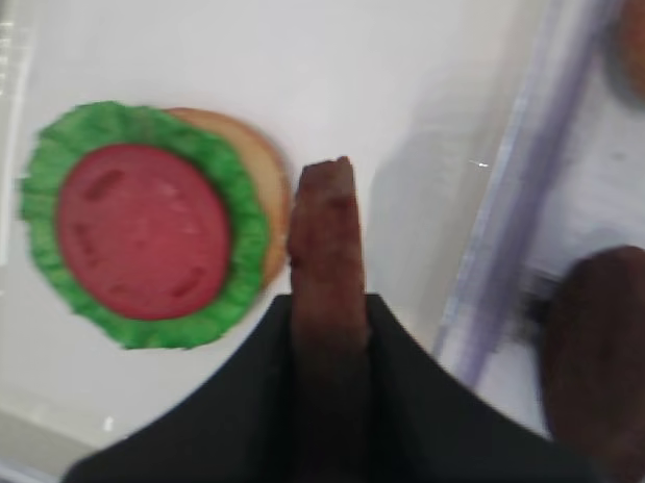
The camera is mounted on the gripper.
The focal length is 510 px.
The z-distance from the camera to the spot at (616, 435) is 173 millimeters.
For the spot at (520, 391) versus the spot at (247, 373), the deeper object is the spot at (520, 391).
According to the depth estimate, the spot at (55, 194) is 235 millimeters from the camera.
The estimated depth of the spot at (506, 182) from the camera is 242 millimeters.
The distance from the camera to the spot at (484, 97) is 235 millimeters.
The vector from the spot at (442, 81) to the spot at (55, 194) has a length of 185 millimeters.
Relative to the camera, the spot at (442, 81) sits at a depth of 235 millimeters.
